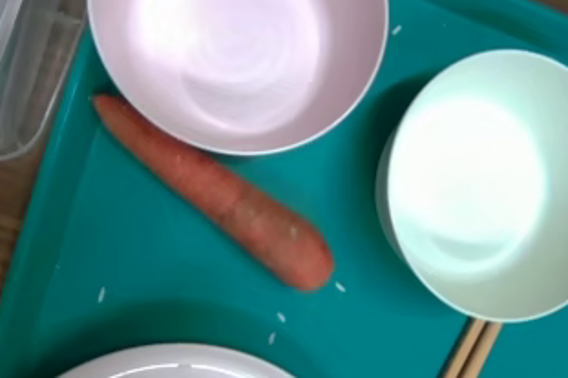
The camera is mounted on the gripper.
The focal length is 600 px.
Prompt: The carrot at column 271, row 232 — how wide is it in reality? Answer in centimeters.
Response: about 2.2 cm

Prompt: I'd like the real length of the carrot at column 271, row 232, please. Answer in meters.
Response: about 0.126 m

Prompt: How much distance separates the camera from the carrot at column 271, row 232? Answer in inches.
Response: about 10.2 in

